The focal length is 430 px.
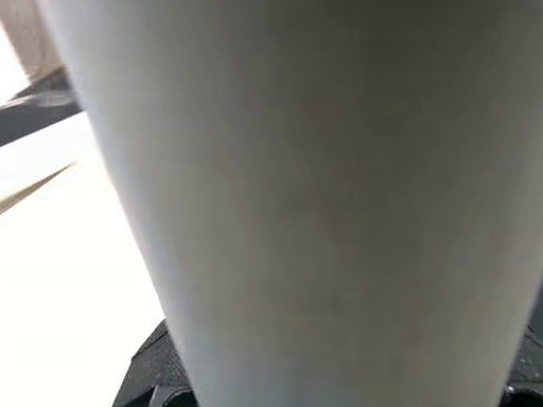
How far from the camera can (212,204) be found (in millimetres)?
48

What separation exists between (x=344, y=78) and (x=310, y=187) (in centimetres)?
1.1

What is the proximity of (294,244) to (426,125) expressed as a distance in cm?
1.8

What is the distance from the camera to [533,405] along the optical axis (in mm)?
59

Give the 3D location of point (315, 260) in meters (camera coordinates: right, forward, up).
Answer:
(0.005, 0.047, -0.006)

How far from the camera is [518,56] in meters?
0.04

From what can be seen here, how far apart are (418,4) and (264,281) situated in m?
0.03

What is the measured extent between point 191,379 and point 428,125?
4.7 centimetres

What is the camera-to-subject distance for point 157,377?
0.07m

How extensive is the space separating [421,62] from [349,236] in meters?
0.02

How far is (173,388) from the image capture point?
0.205ft

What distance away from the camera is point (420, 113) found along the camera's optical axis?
1.63 inches

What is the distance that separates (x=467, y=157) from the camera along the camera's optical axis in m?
0.04

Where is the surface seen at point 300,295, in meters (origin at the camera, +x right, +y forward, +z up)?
(0.003, 0.050, -0.011)

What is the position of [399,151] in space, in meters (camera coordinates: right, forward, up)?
(0.013, 0.042, 0.005)

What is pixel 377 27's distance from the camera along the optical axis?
39 millimetres

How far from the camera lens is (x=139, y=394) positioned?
6.3 centimetres
